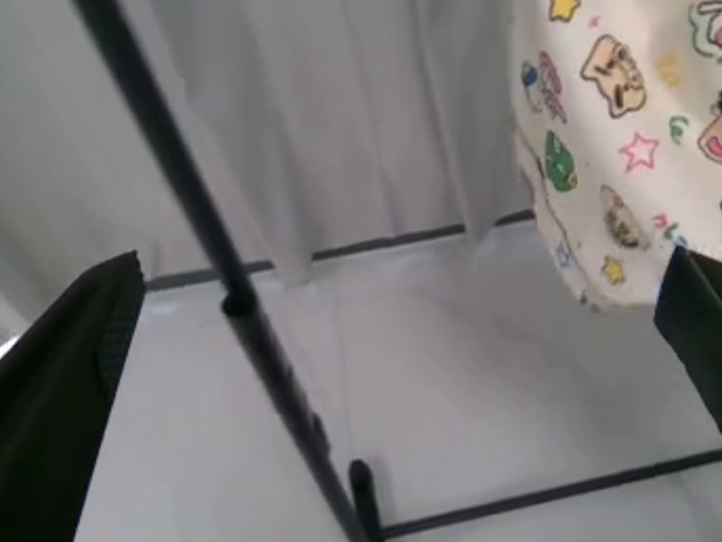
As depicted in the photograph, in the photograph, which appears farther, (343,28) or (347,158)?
(347,158)

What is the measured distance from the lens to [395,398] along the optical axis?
1.22 metres

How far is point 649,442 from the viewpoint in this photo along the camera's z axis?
1103 mm

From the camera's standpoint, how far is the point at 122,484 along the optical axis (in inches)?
47.26

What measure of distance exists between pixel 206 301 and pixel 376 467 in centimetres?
51.8

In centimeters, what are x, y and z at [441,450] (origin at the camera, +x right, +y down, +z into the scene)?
(13.6, 30.6, 115.1)

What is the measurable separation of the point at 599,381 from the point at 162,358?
2.725ft

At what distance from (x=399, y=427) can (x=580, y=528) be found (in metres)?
0.33

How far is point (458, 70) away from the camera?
118.8 cm

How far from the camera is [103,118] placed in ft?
3.81

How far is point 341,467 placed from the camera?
115.7 cm

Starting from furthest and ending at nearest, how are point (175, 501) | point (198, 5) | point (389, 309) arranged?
1. point (389, 309)
2. point (175, 501)
3. point (198, 5)

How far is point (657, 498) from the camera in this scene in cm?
104.5

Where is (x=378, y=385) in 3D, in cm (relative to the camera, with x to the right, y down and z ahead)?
(3.1, 21.1, 124.7)

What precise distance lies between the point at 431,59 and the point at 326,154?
0.26 metres

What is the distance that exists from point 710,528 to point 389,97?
0.86 m

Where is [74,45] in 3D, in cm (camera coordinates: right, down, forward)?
(-44.4, -34.9, 104.9)

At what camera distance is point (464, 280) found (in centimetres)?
135.8

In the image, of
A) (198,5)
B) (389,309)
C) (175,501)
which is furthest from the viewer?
(389,309)

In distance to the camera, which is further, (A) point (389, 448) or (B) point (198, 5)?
(A) point (389, 448)

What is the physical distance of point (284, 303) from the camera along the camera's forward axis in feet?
4.56

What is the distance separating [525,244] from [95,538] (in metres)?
0.97

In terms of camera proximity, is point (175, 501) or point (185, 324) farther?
point (185, 324)
